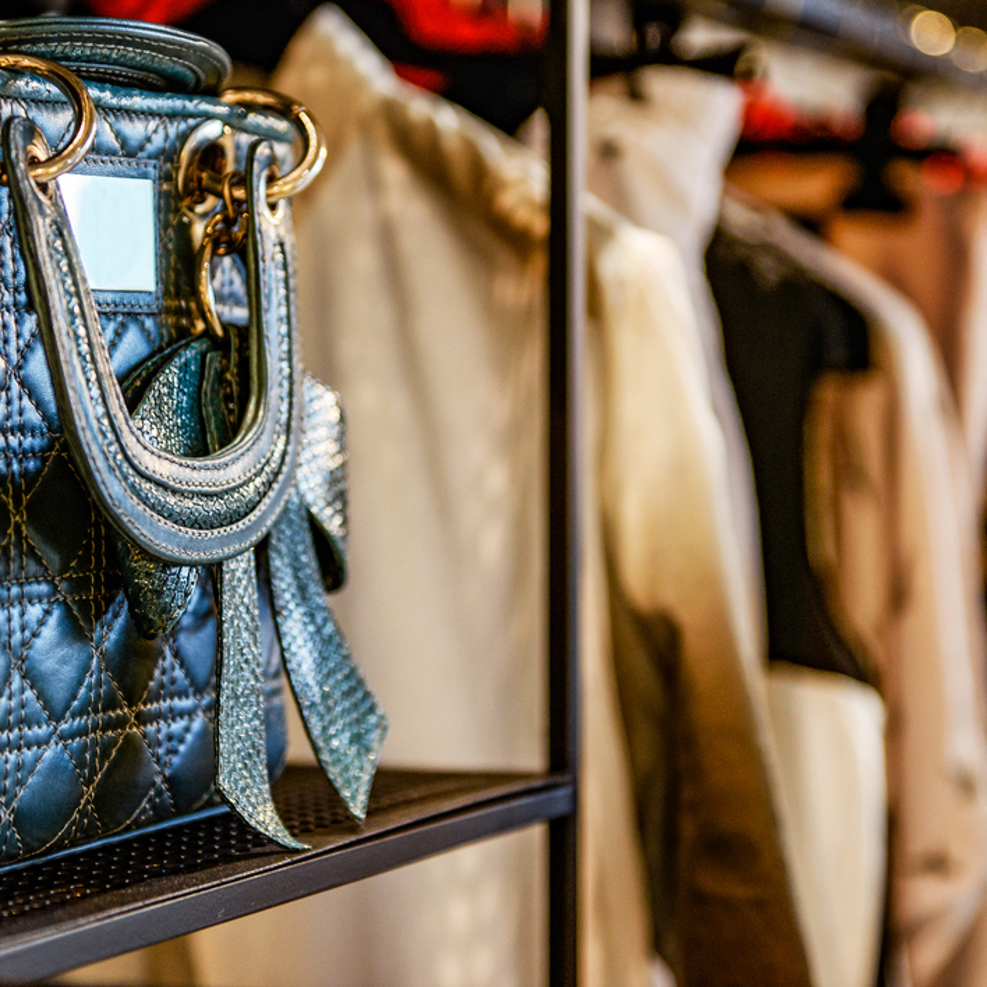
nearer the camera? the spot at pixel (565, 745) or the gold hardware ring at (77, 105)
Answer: The gold hardware ring at (77, 105)
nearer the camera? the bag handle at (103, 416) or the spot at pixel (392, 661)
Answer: The bag handle at (103, 416)
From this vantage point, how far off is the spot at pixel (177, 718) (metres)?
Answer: 0.670 metres
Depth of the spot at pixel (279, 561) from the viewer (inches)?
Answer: 27.0 inches
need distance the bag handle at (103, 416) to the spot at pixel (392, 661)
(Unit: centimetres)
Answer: 28.0 centimetres
